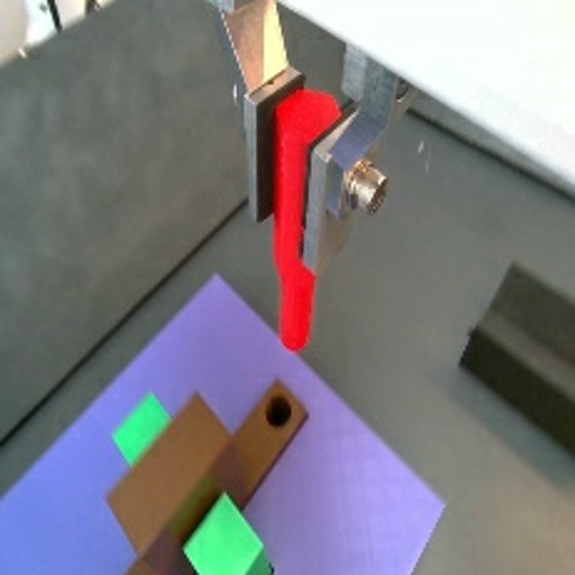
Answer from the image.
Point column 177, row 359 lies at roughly 0.313 meters from the camera.
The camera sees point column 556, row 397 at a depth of 0.304 meters.
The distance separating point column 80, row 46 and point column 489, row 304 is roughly 0.443 meters.
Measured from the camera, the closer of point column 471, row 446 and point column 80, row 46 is point column 471, row 446.
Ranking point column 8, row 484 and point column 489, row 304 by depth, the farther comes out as point column 489, row 304.
